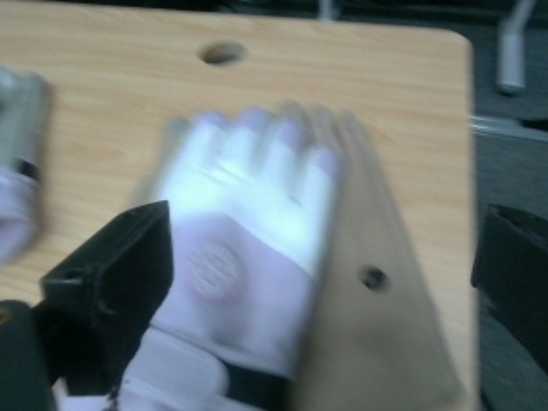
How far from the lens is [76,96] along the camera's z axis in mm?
376

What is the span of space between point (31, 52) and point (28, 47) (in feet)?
0.052

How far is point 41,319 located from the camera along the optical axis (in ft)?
0.206

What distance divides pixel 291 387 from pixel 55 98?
1.173ft

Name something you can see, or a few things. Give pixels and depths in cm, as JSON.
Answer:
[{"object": "white glove", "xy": [249, 240], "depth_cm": 19.8}]

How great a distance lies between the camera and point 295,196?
8.69 inches

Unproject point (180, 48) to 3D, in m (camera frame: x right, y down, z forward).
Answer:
(-0.103, -0.174, 0.416)

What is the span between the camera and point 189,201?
0.699 feet

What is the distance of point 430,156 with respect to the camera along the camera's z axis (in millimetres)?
279

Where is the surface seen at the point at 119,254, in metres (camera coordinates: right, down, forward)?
(-0.029, 0.009, 0.070)

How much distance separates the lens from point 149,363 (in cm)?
16.1

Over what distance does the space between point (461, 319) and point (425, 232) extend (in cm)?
5.9

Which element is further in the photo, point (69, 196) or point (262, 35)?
point (262, 35)

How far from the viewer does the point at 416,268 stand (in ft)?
0.732

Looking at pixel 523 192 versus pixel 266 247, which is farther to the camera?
pixel 523 192

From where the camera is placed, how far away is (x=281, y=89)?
0.349 m

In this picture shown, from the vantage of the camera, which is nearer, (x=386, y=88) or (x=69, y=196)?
(x=69, y=196)

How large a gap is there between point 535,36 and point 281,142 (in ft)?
4.890
